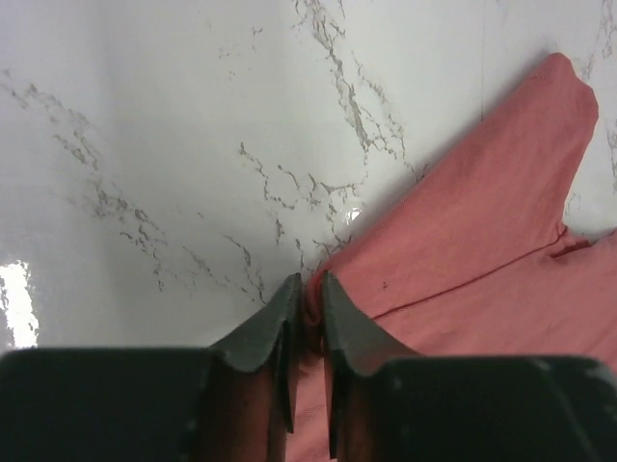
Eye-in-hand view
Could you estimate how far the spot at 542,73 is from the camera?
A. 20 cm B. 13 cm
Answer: A
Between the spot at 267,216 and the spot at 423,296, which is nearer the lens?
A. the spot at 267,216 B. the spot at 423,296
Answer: A
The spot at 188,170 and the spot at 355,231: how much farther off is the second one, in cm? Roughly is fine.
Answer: 4 cm
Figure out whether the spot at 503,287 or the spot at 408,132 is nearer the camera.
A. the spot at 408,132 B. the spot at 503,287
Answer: A
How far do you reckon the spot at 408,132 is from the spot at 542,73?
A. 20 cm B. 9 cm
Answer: B
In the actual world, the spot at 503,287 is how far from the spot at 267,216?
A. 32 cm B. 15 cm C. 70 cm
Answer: B
